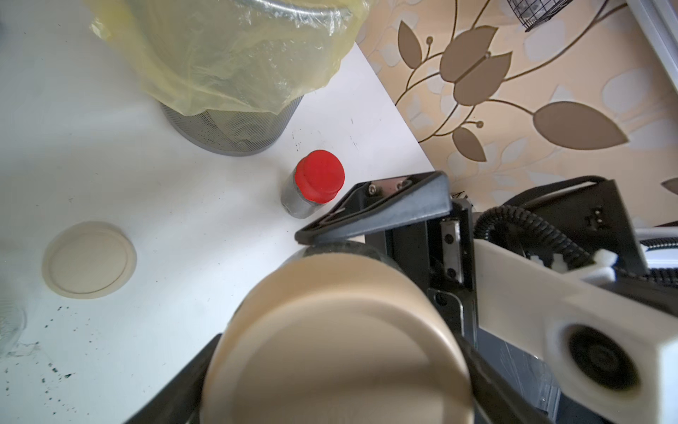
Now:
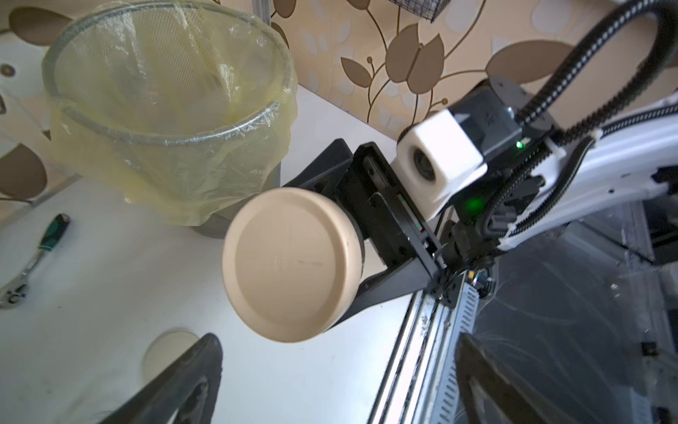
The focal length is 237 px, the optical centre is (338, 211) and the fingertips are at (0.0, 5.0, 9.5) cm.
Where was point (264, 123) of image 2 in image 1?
[326, 27]
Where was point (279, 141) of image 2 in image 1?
[327, 64]
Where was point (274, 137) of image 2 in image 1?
[326, 55]
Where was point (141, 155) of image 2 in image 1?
out of view
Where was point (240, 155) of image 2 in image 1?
[277, 52]
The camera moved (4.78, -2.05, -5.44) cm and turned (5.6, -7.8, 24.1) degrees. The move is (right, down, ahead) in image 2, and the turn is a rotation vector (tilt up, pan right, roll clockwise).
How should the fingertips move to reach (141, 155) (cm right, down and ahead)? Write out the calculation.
Match in image 1: out of view, so can't triangulate
Depth by eye ≈ 23.9 cm
Right of the camera ≈ -19.9 cm
Down from the camera ≈ -5.4 cm
From the fingertips = (right, down, depth) - fingertips = (-19.9, -5.4, 23.9) - (0.0, 5.0, 9.5) = (-19.9, -10.4, 14.4) cm
Between the fingers? no
